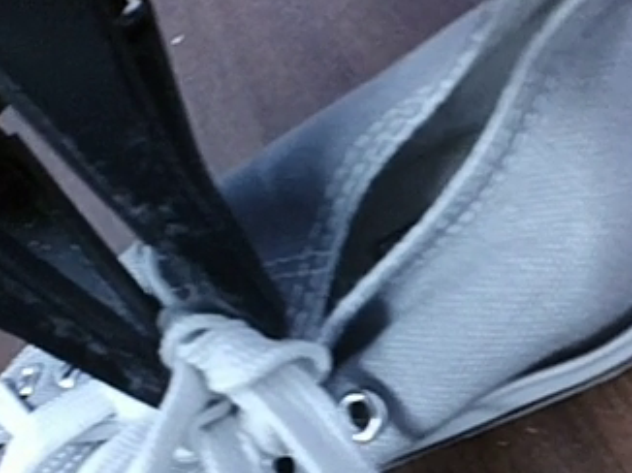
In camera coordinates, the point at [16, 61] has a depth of 0.078 meters.
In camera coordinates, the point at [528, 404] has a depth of 0.116 meters.
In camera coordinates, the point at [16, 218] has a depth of 0.104 meters.
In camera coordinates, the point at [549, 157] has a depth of 0.086 meters.
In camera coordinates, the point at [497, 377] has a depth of 0.099 meters.
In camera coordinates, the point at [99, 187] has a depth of 0.088 meters.
